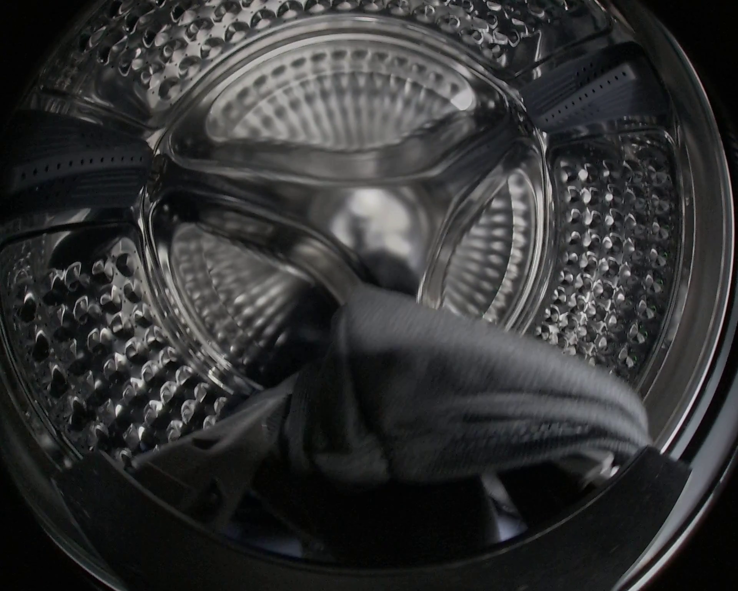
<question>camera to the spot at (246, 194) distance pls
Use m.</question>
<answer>0.155 metres.</answer>
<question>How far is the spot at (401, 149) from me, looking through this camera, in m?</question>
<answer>0.149 metres.</answer>
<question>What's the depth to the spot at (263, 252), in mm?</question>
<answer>166 millimetres.</answer>
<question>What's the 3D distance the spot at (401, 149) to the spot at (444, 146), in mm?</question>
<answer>49 millimetres.</answer>
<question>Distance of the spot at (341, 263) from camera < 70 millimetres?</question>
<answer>Nope.</answer>
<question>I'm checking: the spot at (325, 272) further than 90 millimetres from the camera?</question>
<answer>Yep.</answer>
